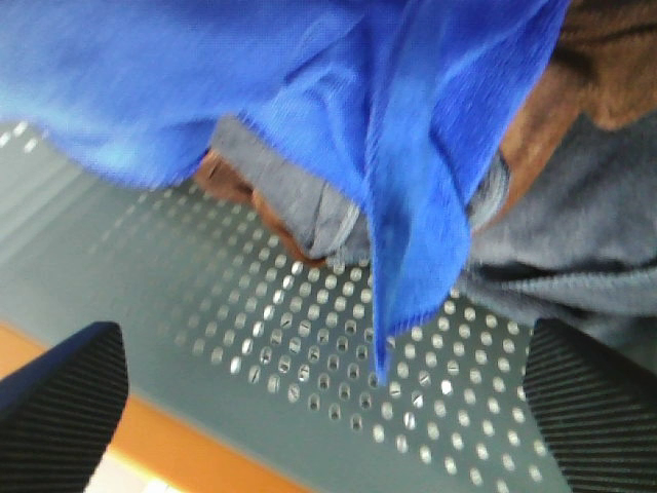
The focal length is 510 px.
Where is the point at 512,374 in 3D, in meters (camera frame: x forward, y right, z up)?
(0.236, 0.086, -0.070)

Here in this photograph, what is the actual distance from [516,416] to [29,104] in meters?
0.23

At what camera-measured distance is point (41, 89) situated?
0.16 metres

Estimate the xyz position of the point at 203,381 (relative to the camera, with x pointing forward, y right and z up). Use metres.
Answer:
(0.242, -0.058, -0.075)

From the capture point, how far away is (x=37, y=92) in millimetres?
164

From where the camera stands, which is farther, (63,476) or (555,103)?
(555,103)

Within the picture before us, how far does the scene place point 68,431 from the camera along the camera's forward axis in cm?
9.6

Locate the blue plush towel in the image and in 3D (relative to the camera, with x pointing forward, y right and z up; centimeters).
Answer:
(309, 92), at (21.4, -0.7, 5.5)

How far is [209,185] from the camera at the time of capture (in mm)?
308

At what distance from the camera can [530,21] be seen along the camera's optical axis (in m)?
0.17

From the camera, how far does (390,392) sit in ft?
0.77

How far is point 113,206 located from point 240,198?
0.257 ft

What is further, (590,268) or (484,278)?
(484,278)

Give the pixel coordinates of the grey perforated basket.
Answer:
(309, 350)

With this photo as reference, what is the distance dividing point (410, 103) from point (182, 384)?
16.9cm

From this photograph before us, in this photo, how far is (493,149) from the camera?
0.19m

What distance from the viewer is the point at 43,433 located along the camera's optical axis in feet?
0.29

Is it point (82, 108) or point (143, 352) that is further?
point (143, 352)

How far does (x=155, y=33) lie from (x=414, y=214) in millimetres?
104
